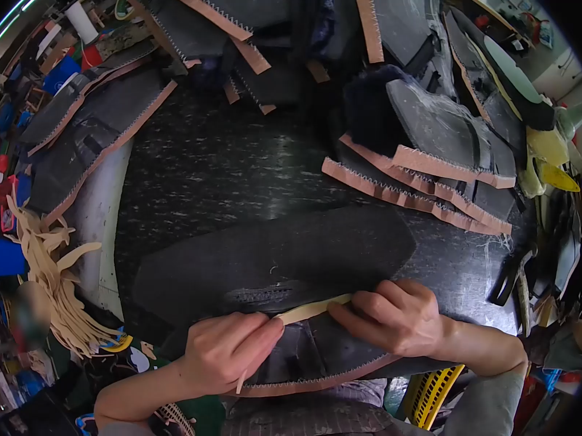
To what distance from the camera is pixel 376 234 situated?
0.227 m

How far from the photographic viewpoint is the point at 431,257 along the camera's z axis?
0.782 ft

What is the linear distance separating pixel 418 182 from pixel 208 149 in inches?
9.71

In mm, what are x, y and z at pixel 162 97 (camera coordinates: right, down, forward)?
(-185, -181, 255)

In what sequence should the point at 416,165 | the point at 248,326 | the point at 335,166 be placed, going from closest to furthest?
the point at 416,165, the point at 248,326, the point at 335,166

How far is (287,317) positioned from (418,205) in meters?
0.191

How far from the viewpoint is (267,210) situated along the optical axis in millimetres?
242

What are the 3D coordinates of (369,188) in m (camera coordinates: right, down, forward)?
(0.089, -0.034, 0.242)

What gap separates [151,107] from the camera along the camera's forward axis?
254mm

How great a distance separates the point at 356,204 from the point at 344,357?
174mm

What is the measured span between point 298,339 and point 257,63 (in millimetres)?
297

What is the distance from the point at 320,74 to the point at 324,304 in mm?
252

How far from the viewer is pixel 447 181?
201 millimetres

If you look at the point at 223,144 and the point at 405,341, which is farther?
the point at 223,144

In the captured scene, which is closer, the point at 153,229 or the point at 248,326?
the point at 248,326

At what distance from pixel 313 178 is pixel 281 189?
1.50 inches

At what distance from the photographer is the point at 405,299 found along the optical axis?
0.572 feet

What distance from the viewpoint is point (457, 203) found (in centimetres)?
20.6

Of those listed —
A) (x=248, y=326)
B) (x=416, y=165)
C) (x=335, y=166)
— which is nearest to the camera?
(x=416, y=165)

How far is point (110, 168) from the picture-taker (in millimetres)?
260

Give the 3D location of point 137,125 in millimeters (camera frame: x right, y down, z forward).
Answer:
(-222, -138, 250)

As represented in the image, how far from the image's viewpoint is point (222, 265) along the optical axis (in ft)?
0.743
